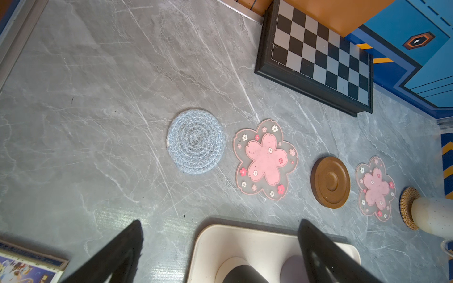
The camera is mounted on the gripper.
Q1. By how much should the gripper move forward to bring its tips level with the blue-grey coaster seen at [195, 137]? Give it in centimeters. Round it.
A1. 19 centimeters

Q2. how far left or right do the fingers have to go to be in line with the brown wooden coaster seen at [331, 182]
Give it in centimeters. Round it.
A2. Right by 26 centimeters

Q3. How far forward until the jaws are level with the brown wooden coaster seen at [331, 182]? Give it in centimeters. Round it.
A3. 22 centimeters

Q4. Where is the blue-grey coaster seen at [195, 137] left-right relative to the gripper fingers, and how far? Give it in centimeters. Round it.
A4. Left by 4 centimeters

